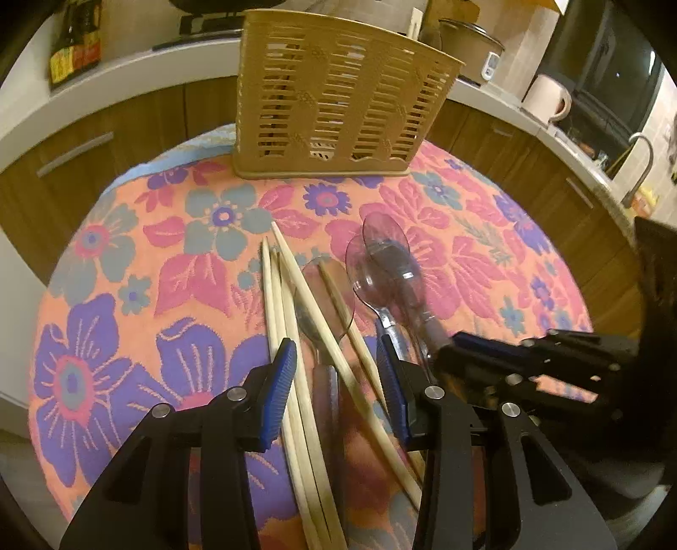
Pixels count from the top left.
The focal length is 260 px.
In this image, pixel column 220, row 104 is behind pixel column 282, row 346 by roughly 15.5 cm.
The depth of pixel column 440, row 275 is 19.3 cm.
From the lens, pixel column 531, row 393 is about 8.6 cm away.
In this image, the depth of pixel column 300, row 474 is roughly 9.9 cm.
